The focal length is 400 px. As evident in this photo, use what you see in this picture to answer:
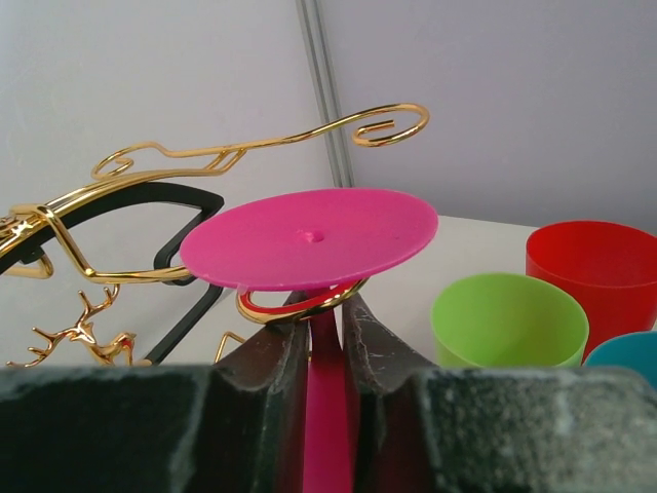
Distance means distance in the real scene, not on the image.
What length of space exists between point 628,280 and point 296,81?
57.9cm

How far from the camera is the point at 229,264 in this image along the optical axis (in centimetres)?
10.3

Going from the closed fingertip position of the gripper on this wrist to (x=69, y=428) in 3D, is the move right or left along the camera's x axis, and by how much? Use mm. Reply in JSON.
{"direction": "left", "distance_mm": 19}

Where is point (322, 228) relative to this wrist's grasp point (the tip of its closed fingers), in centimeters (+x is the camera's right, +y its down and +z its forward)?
(0.0, -2.4, -2.9)

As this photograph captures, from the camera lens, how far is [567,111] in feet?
1.772

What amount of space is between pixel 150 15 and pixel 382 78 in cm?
36.1

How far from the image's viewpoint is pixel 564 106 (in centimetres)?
54.0

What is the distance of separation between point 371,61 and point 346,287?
25.39 inches

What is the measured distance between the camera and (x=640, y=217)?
21.78 inches

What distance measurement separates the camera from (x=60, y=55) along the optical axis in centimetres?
40.7

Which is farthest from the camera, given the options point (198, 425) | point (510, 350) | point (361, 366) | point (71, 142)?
point (71, 142)

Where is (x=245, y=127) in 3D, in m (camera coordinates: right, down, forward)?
(-0.132, -0.184, 0.615)

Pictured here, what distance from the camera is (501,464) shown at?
0.097 feet

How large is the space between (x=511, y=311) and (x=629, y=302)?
6.4cm

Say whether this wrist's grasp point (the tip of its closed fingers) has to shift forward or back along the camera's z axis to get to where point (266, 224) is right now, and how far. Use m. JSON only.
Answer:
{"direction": "back", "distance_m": 0.023}

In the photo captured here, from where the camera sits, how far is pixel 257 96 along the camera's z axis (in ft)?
2.037

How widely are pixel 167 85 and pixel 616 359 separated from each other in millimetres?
533

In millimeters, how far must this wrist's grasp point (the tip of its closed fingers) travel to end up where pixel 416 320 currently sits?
351

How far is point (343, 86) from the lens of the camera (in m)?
0.719

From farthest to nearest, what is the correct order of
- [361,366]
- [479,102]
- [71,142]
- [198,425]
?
[479,102] → [71,142] → [361,366] → [198,425]

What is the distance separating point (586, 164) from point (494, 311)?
42.1 centimetres

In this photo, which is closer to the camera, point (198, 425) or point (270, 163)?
point (198, 425)

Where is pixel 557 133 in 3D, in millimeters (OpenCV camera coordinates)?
(320, -161, 560)

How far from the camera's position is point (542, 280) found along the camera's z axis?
9.62 inches

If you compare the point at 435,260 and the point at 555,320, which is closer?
the point at 555,320

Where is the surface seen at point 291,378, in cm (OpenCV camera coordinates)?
(-0.7, 2.3, 7.1)
